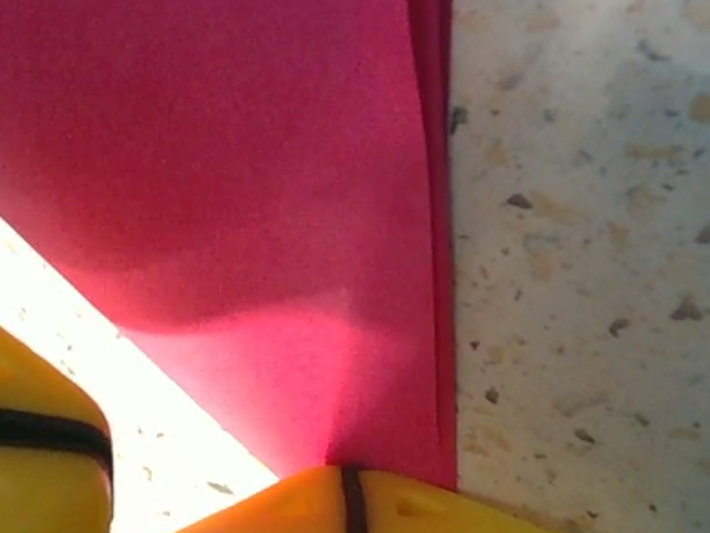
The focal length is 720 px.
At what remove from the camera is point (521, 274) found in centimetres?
6.6

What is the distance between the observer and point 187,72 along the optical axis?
0.073 meters

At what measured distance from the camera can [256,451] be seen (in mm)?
100

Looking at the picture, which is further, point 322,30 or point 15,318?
point 15,318

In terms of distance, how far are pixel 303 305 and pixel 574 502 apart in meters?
0.036

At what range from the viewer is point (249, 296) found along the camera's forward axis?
0.276 ft

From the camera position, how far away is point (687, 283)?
58mm

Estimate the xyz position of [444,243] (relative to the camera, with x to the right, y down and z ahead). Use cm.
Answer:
(0.9, -0.2, 6.9)

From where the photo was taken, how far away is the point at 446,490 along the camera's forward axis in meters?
0.083

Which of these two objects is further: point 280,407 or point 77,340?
point 77,340

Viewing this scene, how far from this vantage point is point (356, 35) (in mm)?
61

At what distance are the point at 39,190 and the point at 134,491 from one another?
6.0cm

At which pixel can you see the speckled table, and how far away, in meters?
(679,163), 0.054 meters

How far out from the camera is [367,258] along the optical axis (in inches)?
2.84

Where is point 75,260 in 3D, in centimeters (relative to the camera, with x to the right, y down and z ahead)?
(-4.0, -0.1, 10.1)

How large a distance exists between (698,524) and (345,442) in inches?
1.55

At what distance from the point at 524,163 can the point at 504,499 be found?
40mm

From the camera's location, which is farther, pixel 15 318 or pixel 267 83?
pixel 15 318
